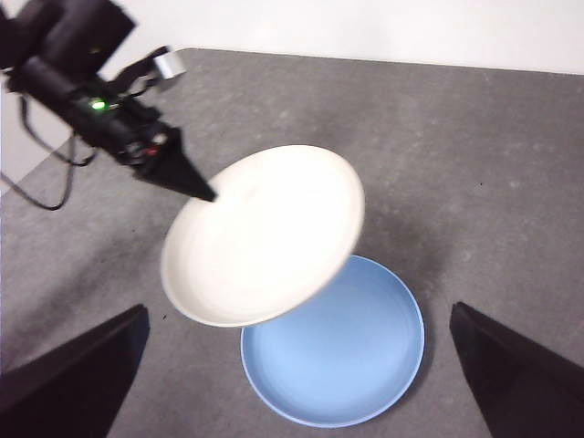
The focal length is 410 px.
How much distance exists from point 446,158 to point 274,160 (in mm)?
317

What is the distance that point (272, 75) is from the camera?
2.840ft

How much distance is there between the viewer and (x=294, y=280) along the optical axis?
341mm

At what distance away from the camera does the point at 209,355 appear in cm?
48.1

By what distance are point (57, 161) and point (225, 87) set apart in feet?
1.186

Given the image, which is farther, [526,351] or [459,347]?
[459,347]

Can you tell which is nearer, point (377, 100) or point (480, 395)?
point (480, 395)

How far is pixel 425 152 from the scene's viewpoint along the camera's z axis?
24.72 inches

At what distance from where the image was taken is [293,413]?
406mm

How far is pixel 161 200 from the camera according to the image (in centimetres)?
67.5

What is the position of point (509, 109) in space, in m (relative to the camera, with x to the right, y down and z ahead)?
(0.332, -0.172, 0.654)

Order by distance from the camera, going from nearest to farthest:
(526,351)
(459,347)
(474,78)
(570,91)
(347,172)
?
(526,351)
(459,347)
(347,172)
(570,91)
(474,78)

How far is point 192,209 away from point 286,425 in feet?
0.784

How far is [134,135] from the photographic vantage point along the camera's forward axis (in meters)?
0.356

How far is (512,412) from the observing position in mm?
93

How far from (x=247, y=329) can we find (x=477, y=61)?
61.9 cm

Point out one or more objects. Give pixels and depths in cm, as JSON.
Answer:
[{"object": "white plate", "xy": [265, 237], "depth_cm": 38.1}, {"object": "blue plate", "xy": [347, 357], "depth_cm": 44.6}]

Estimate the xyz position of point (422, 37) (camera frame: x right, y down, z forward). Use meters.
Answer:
(0.224, -0.328, 0.754)
